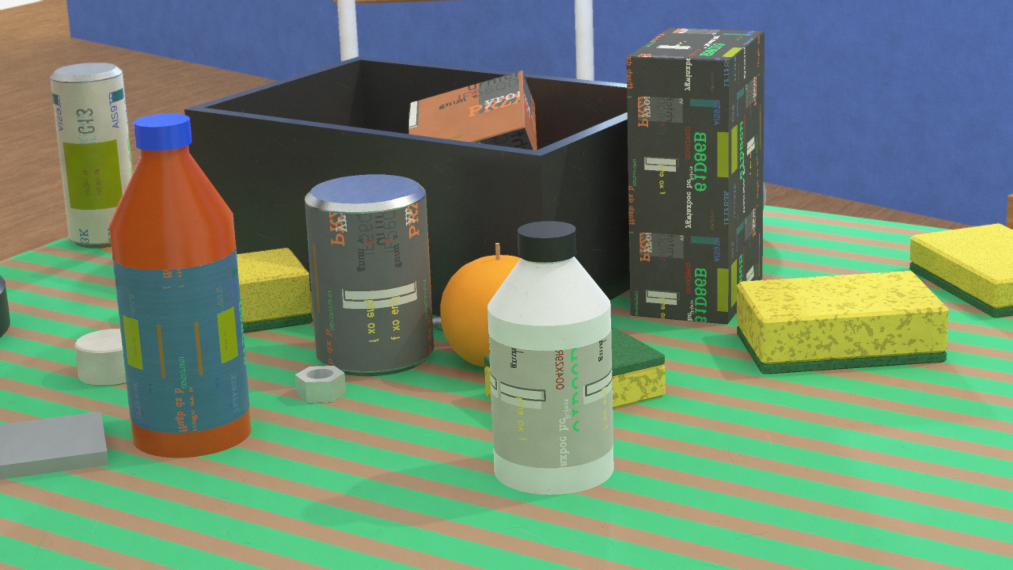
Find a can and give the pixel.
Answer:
(369, 274)

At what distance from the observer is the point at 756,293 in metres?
1.139

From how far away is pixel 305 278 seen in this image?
3.965 ft

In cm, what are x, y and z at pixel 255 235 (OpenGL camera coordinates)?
(-17.8, 3.5, -129.8)

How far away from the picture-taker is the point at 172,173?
3.231ft

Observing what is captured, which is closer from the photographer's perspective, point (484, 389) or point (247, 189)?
point (484, 389)

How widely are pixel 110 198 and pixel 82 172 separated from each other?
2.8cm

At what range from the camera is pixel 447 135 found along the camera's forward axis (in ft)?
4.202

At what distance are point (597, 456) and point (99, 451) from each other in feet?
0.906

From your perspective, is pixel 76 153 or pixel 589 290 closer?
pixel 589 290

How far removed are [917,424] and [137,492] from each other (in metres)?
0.430

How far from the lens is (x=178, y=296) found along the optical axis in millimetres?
988

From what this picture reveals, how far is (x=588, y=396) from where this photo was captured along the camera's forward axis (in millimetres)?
944

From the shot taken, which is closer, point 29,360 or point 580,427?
point 580,427

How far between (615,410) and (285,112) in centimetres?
44.2

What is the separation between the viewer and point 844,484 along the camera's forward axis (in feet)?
3.131

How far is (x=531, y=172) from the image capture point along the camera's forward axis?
114.9cm

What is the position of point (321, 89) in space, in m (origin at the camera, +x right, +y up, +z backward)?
(-0.142, 0.150, -1.411)
